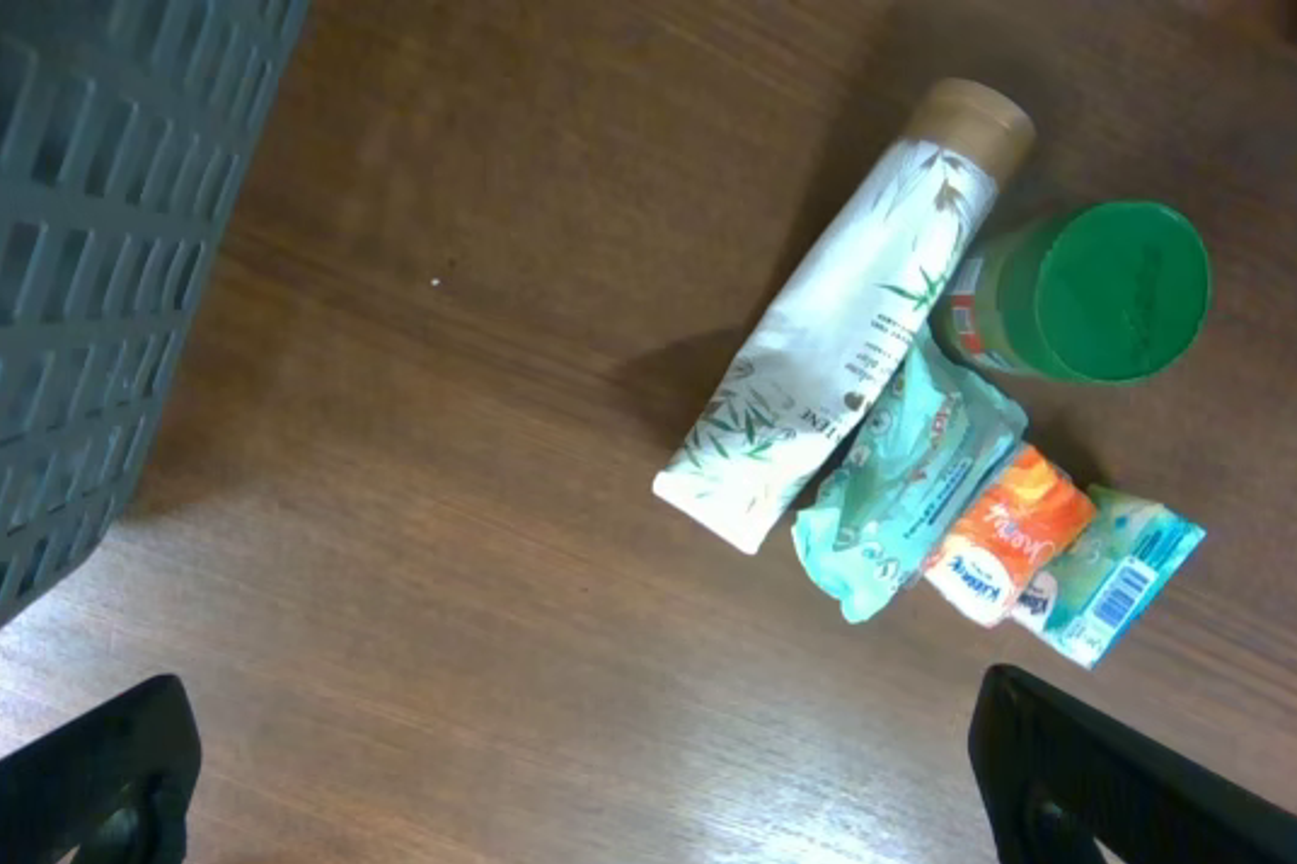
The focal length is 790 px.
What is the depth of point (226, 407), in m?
0.359
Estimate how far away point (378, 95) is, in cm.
34.1
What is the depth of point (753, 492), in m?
0.331
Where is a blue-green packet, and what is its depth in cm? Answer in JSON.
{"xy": [940, 434], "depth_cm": 32.9}
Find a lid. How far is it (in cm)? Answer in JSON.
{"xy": [1123, 289], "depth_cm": 28.0}
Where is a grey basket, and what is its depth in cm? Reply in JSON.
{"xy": [37, 124], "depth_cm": 17.2}
